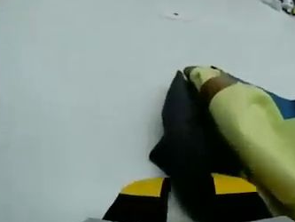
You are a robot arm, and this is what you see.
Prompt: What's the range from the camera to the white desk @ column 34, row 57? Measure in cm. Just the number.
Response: 19.5

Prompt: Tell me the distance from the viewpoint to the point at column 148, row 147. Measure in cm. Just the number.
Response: 14.9

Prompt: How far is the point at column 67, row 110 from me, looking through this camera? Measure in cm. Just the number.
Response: 15.9

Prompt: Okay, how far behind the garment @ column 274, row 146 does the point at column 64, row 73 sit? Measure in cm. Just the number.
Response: 9.1

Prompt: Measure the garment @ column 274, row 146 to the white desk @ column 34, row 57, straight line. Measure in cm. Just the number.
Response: 25.4

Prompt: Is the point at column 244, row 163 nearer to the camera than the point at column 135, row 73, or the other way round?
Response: point at column 244, row 163

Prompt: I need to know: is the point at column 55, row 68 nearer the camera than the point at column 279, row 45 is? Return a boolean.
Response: True

